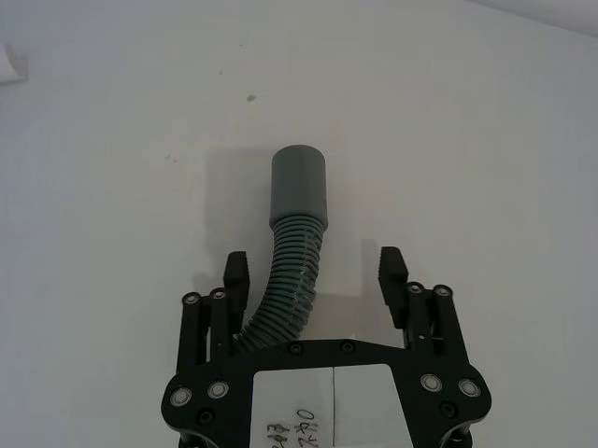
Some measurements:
**Say the depth of the point at (291, 400). Report lengths in inches.**
~4.0 inches.

**Say the depth of the point at (151, 325). Report lengths in inches.**
~6.1 inches.

**Say the depth of the point at (485, 319). Report lengths in inches.**
~6.4 inches.

**Say the depth of the point at (39, 60). Report lengths in inches.**
~8.1 inches.

**Say the depth of the point at (567, 22). Report lengths in inches.**
~9.6 inches.

**Say the depth of the point at (484, 189). Report lengths in inches.**
~7.5 inches.

**distance from the point at (484, 189) to the point at (291, 400), in inches?**
~5.9 inches.

